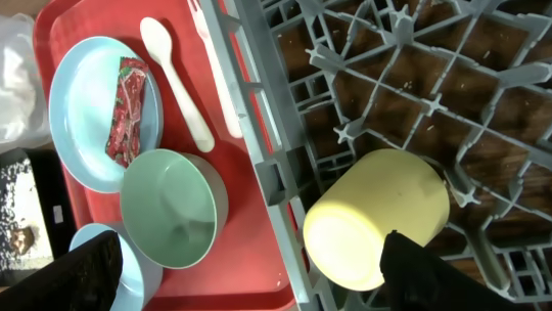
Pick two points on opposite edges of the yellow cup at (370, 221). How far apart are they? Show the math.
Actual size: about 10.4 cm
Opposite edges: (319, 270), (430, 166)
Size in pixels = sqrt((430 - 319)^2 + (270 - 166)^2) = 152 px
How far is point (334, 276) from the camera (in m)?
0.203
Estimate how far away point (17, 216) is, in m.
0.514
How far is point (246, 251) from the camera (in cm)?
33.9
